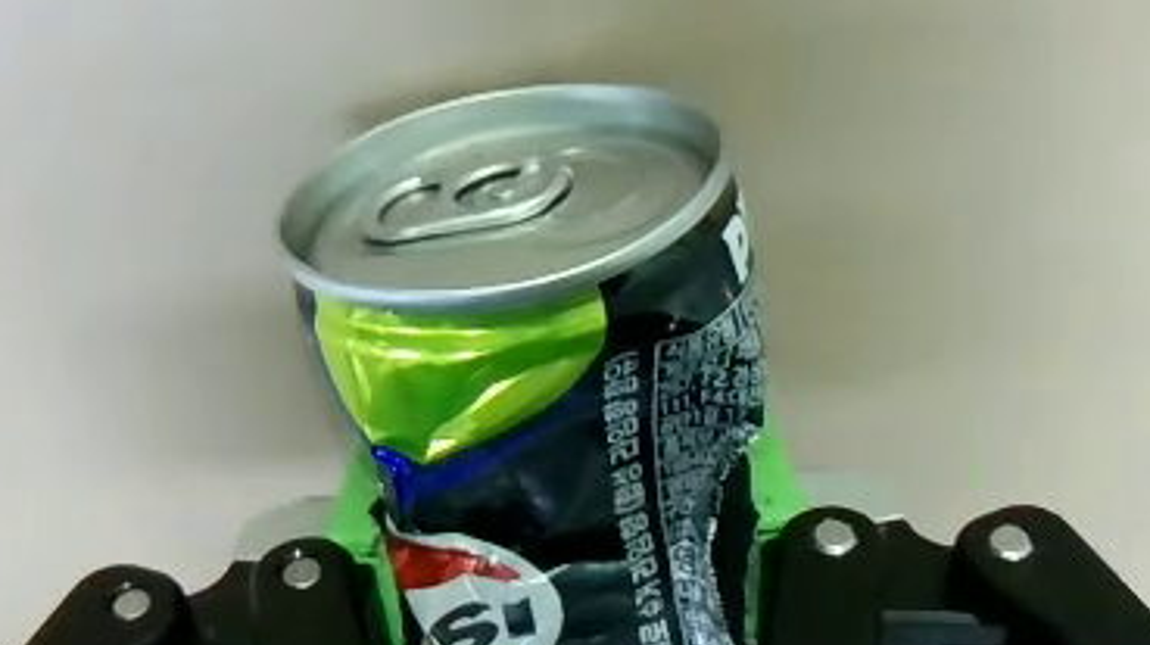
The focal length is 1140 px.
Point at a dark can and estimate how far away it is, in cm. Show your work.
Location: (525, 257)
Endpoints: (385, 503), (762, 384)
Span in the image = sqrt((762 - 385)^2 + (503 - 384)^2) = 395 px
Physical span ≈ 4.4 cm
Distance = focal length * physical span / span in the image = 1140 * 4.4 / 395 = 12.7 cm
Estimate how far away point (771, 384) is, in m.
0.172
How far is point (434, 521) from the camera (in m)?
0.121
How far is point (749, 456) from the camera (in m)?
0.126
